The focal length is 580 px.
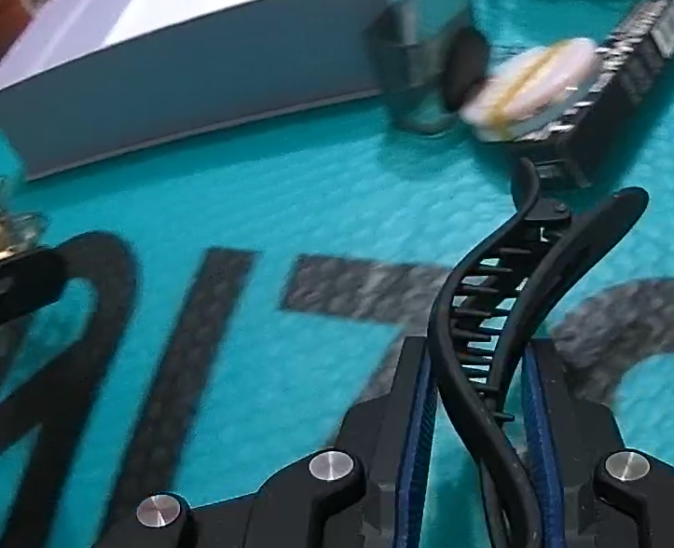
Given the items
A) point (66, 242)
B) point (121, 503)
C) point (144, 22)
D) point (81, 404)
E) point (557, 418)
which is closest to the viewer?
point (557, 418)

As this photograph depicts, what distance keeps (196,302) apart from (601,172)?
0.150 m

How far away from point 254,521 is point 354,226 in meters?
0.137

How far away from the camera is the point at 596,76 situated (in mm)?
168

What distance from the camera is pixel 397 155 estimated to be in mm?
214

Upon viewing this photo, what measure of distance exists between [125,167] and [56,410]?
0.122 meters

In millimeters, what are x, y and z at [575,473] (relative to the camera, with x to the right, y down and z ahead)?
(33, 30, 74)

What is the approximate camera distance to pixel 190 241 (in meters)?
0.220

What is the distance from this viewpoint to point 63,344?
8.33 inches

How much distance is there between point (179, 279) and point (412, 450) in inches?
5.75

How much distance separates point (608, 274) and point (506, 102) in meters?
0.067

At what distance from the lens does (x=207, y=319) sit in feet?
0.644

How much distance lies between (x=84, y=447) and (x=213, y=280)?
0.078m

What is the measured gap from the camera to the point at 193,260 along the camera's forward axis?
0.704 feet

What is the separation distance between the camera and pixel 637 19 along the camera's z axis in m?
0.189

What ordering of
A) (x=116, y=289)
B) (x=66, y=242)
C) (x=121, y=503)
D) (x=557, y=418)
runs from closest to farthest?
(x=557, y=418) → (x=121, y=503) → (x=116, y=289) → (x=66, y=242)

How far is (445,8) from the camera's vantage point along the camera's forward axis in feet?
0.631

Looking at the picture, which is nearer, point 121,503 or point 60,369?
point 121,503

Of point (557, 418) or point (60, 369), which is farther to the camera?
point (60, 369)

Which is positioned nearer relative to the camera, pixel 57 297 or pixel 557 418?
pixel 557 418

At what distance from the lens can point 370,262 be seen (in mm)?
189

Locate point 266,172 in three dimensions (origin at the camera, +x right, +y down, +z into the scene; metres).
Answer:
(-0.029, -0.040, 0.230)

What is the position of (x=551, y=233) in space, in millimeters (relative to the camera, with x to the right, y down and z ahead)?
(49, -9, 125)
